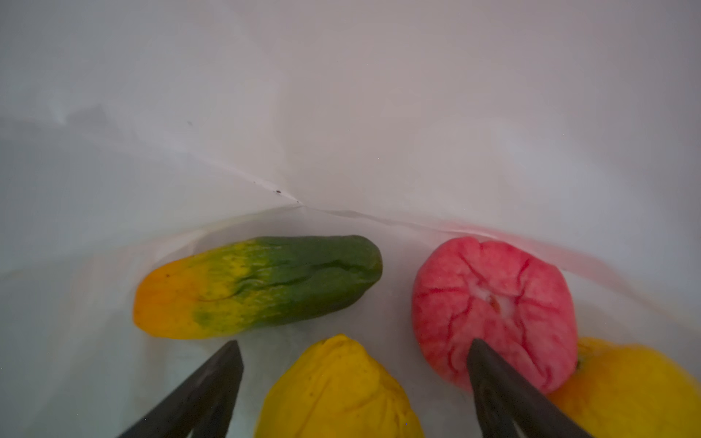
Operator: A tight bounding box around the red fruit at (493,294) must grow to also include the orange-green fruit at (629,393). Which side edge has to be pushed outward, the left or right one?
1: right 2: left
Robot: 1
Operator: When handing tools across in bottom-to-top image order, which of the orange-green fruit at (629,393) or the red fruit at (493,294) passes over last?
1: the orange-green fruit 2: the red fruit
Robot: 2
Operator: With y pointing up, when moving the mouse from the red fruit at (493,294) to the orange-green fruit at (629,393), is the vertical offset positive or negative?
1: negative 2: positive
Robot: 1
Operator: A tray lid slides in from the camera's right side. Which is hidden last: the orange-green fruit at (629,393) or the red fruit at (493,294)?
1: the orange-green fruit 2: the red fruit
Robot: 2
